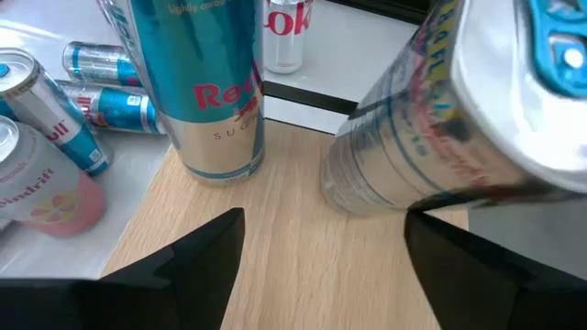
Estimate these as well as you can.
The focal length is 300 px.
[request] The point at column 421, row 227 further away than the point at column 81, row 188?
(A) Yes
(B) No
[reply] B
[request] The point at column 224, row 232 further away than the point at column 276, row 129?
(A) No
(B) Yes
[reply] A
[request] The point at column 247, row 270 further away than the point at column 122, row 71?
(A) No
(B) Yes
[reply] A
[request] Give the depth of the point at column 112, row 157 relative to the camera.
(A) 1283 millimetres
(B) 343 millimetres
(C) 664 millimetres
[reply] B
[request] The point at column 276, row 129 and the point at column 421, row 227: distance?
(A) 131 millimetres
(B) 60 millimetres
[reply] A
